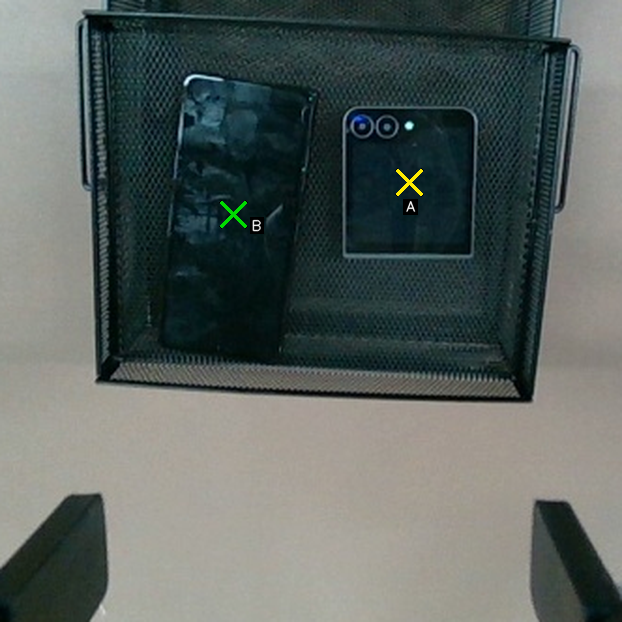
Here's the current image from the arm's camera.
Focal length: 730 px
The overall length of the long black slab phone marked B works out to 6.0 in.
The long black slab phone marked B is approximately 2.6 in in width.
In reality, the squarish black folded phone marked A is 2.8 in wide.
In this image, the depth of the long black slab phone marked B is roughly 15.5 in.
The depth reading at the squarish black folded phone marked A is 15.4 in.
